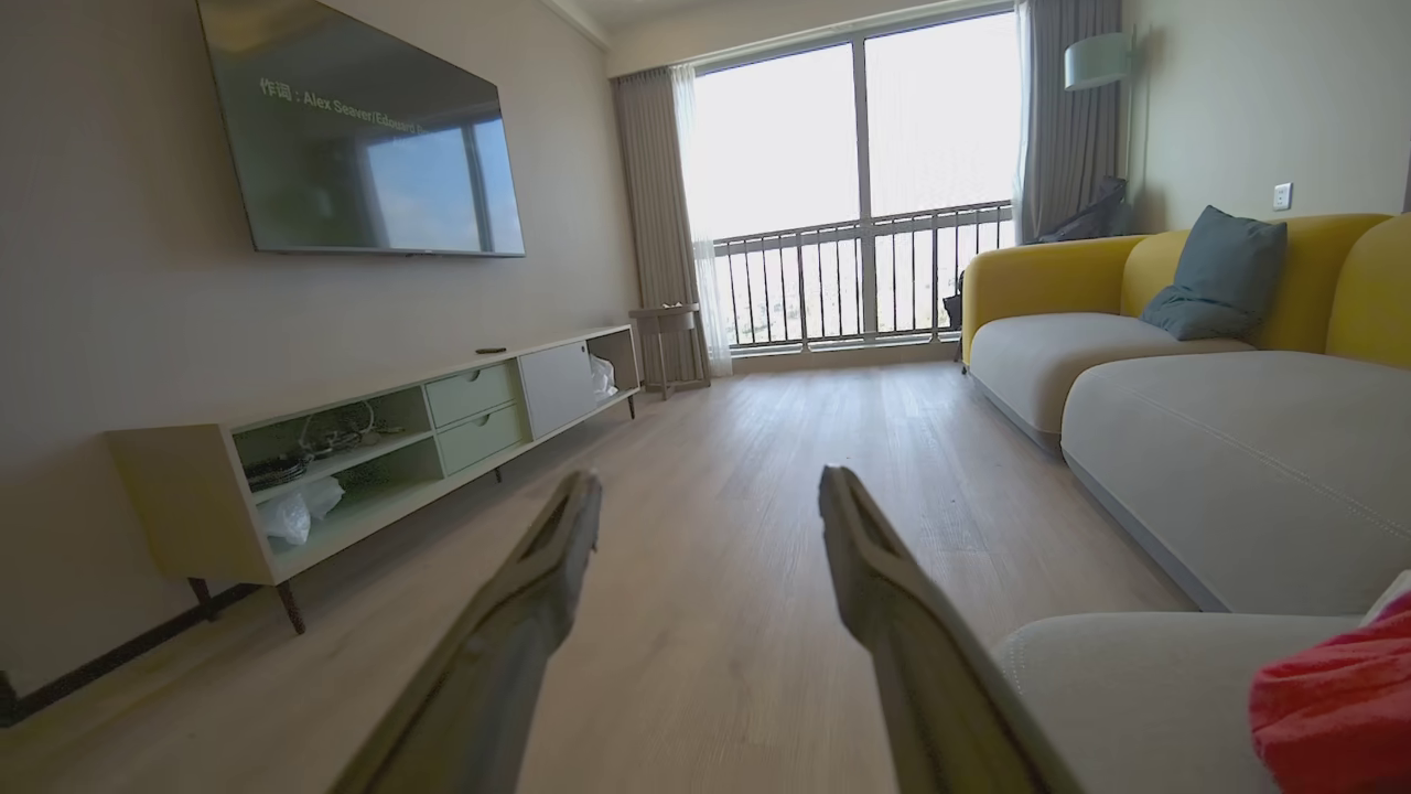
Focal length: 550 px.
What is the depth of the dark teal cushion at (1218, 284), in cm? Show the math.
Actual span ~ 32.6 cm
Edge pixels: (1190, 340), (1252, 220)
Span in the image = sqrt((1252 - 1190)**2 + (340 - 220)**2) = 135 px
Depth = focal length * actual span / span in the image = 550 * 32.6 / 135 = 132.8 cm
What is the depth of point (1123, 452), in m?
1.103
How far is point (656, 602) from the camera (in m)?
1.167
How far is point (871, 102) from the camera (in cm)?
320.8
